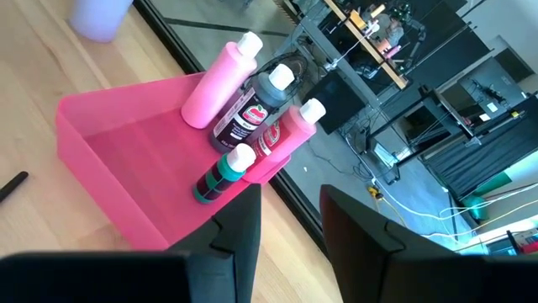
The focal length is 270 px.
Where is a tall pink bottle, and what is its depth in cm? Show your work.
Location: (234, 66)
Opposite edges: (209, 69), (236, 91)
Apparent size = sqrt((236 - 209)^2 + (91 - 69)^2) = 35 px
Real size ≈ 4.6 cm
Depth = focal length * real size / apparent size = 270 * 4.6 / 35 = 35.5 cm
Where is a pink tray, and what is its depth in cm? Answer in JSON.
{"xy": [137, 156], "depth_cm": 33.6}
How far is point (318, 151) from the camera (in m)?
2.495
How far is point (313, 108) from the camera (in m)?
0.355
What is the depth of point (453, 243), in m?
3.285
